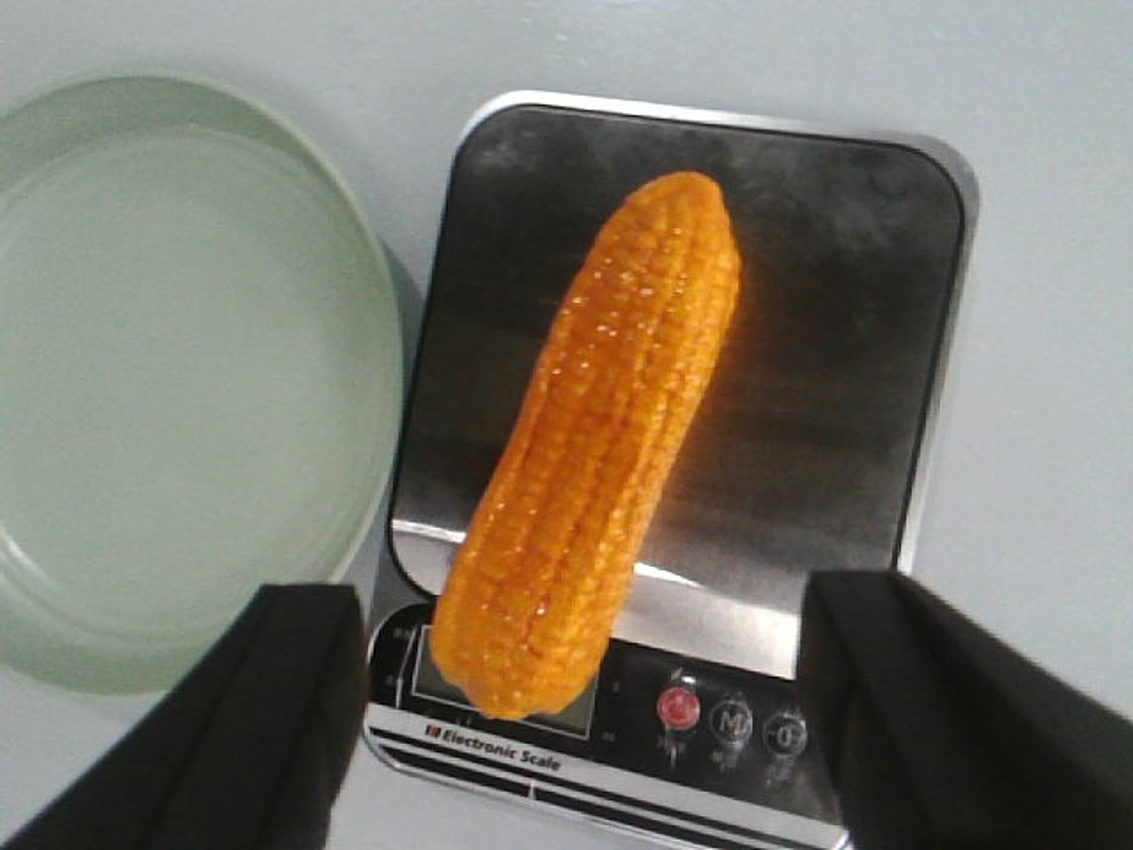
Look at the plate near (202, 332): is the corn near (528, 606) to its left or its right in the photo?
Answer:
Right.
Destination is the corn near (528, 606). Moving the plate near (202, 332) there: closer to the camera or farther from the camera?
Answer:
Closer.
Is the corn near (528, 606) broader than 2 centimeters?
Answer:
Yes.
